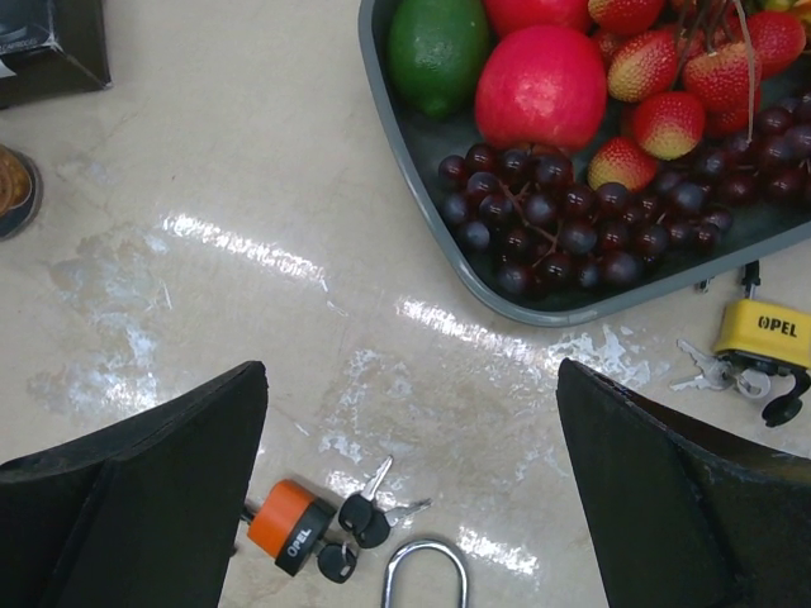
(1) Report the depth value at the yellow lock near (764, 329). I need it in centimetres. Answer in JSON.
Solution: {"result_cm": 29.8}
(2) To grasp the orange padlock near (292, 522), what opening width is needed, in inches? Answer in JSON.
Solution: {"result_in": 1.7}
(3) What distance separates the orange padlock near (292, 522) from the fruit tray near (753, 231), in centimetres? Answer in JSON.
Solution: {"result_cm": 33.8}
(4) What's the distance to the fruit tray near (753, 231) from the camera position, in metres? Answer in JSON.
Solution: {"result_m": 0.304}
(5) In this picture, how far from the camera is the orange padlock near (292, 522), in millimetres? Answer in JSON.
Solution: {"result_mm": 309}
